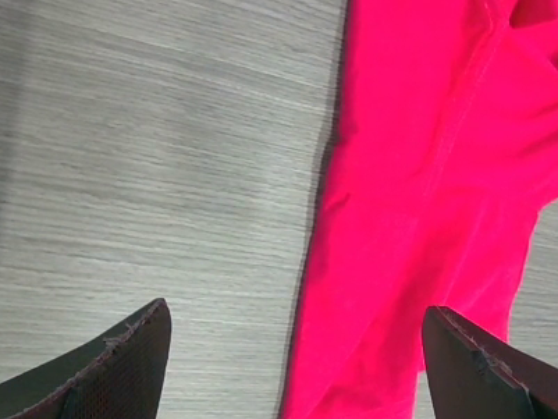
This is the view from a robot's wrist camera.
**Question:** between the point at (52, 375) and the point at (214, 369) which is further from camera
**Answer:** The point at (214, 369)

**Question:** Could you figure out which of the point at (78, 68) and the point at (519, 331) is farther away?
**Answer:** The point at (519, 331)

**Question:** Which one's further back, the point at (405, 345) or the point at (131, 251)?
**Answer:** The point at (405, 345)

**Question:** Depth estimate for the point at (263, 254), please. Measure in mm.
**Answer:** 286mm

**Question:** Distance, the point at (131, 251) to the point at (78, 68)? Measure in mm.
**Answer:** 85mm

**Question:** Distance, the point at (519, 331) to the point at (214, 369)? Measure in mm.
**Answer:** 203mm

